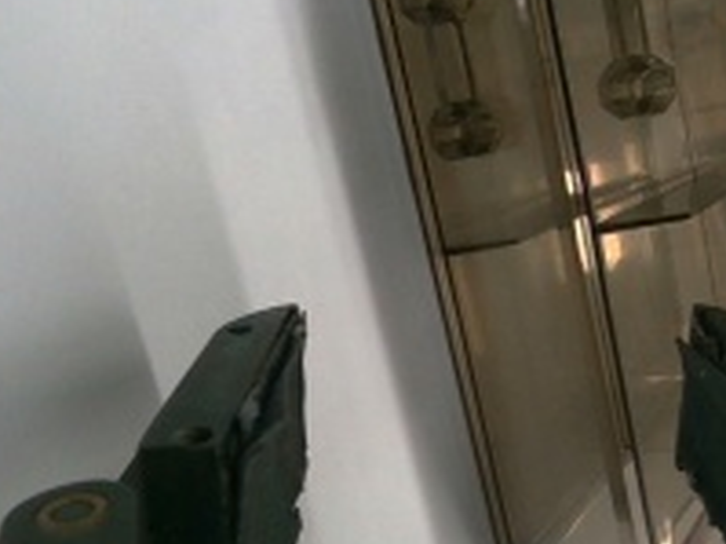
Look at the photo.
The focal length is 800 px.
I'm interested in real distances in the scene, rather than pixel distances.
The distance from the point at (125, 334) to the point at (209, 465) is 5.4 cm.
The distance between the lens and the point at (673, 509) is 14.9 cm.
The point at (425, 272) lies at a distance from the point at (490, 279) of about 1.5 cm.
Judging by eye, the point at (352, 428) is 14.8 cm from the camera.
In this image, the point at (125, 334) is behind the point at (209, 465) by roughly 4.9 cm.
